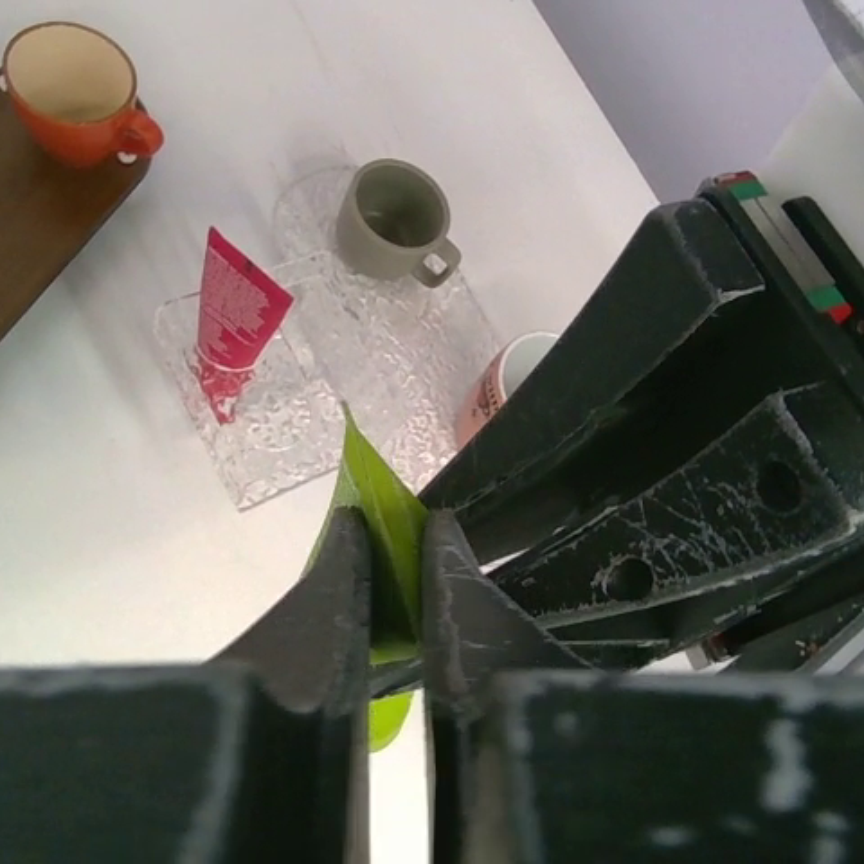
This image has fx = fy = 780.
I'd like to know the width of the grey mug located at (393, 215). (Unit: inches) 2.7 in
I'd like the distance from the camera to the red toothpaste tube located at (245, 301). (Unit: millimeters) 338 mm
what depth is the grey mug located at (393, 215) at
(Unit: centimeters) 51.2 cm
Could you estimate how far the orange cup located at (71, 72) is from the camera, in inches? 16.1 in
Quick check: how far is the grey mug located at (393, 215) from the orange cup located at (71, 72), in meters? 0.204 m
